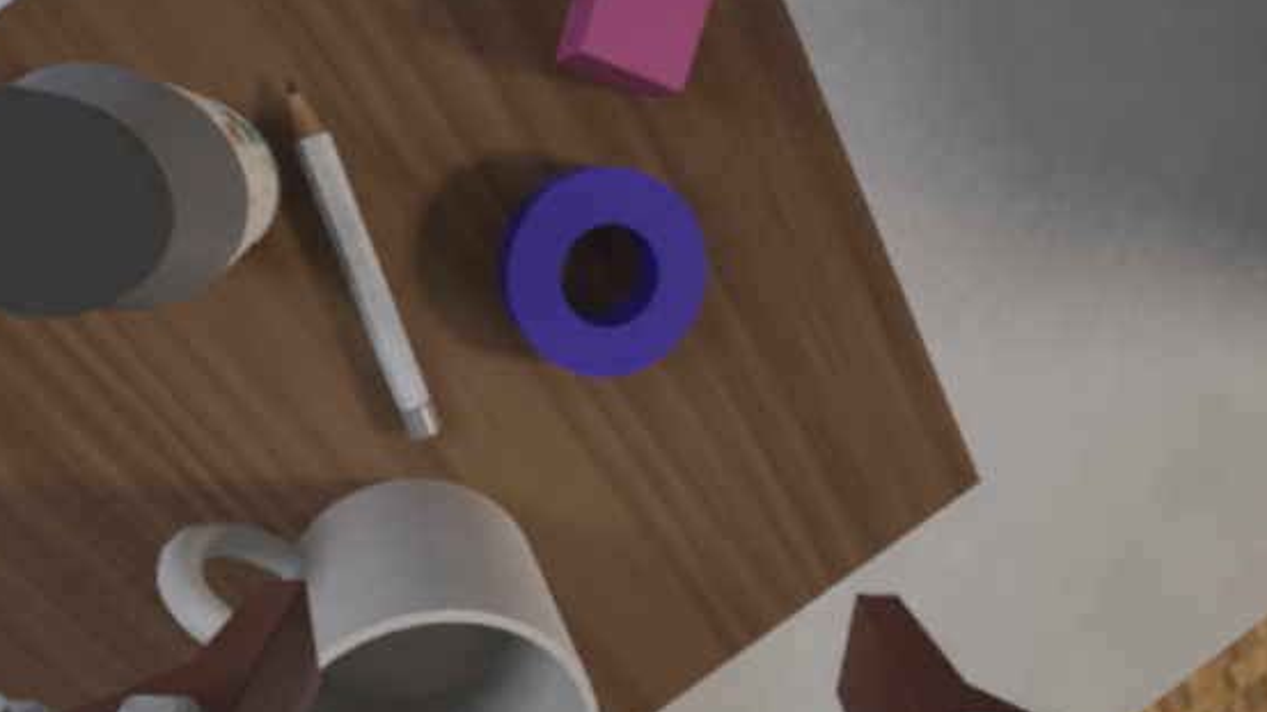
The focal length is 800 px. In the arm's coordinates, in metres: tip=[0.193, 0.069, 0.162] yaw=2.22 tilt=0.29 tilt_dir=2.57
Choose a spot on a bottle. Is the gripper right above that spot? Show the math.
Bottle: pixel (83, 191)
Spot straight below the gripper: (440, 339)
Error right in the picture ≈ -0.059 m
Error up in the picture ≈ 0.050 m
Picture right, in the arm's axes = (cos(yaw), sin(yaw)) = (cos(2.22), sin(2.22)) = (-0.605, 0.797)
Picture up, in the arm's axes = (-sin(yaw), cos(yaw)) = (-0.797, -0.605)
Move = error right × picture right + error up × picture up = -0.059 × (-0.605, 0.797) + 0.050 × (-0.797, -0.605) = (-0.004, -0.077) m
Goal = tip + move = (0.193, 0.069) + (-0.004, -0.077) = (0.189, -0.008) m
Length of the move = √((-0.004)² + (-0.077)²) = 0.077 m
Lined up (within 0.02 m)? 0.077 ≥ 0.02, so no
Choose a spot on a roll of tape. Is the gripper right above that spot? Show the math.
Roll of tape: pixel (651, 296)
Spot straight below the gripper: (440, 339)
Error right in the picture ≈ 0.065 m
Error up in the picture ≈ 0.016 m
Picture right, in the arm's axes = (cos(yaw), sin(yaw)) = (cos(2.22), sin(2.22)) = (-0.605, 0.797)
Picture up, in the arm's axes = (-sin(yaw), cos(yaw)) = (-0.797, -0.605)
Move = error right × picture right + error up × picture up = 0.065 × (-0.605, 0.797) + 0.016 × (-0.797, -0.605) = (-0.052, 0.042) m
Goal = tip + move = (0.193, 0.069) + (-0.052, 0.042) = (0.141, 0.111) m
Length of the move = √((-0.052)² + 0.042²) = 0.067 m
Lined up (within 0.02 m)? 0.067 ≥ 0.02, so no
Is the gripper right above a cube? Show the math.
Cube: pixel (635, 17)
Spot straight below the gripper: (440, 339)
Error right in the picture ≈ 0.051 m
Error up in the picture ≈ 0.092 m
Picture right, in the arm's axes = (cos(yaw), sin(yaw)) = (cos(2.22), sin(2.22)) = (-0.605, 0.797)
Picture up, in the arm's axes = (-sin(yaw), cos(yaw)) = (-0.797, -0.605)
Move = error right × picture right + error up × picture up = 0.051 × (-0.605, 0.797) + 0.092 × (-0.797, -0.605) = (-0.104, -0.015) m
Goal = tip + move = (0.193, 0.069) + (-0.104, -0.015) = (0.089, 0.054) m
Length of the move = √((-0.104)² + (-0.015)²) = 0.105 m
Lined up (within 0.02 m)? 0.105 ≥ 0.02, so no
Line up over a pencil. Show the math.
Pencil: pixel (360, 266)
Spot straight below the gripper: (440, 339)
Error right in the picture ≈ -0.024 m
Error up in the picture ≈ 0.025 m
Picture right, in the arm's axes = (cos(yaw), sin(yaw)) = (cos(2.22), sin(2.22)) = (-0.605, 0.797)
Picture up, in the arm's axes = (-sin(yaw), cos(yaw)) = (-0.797, -0.605)
Move = error right × picture right + error up × picture up = -0.024 × (-0.605, 0.797) + 0.025 × (-0.797, -0.605) = (-0.005, -0.034) m
Goal = tip + move = (0.193, 0.069) + (-0.005, -0.034) = (0.188, 0.035) m
Length of the move = √((-0.005)² + (-0.034)²) = 0.034 m
Lined up already (within 0.02 m)? 0.034 ≥ 0.02, so no
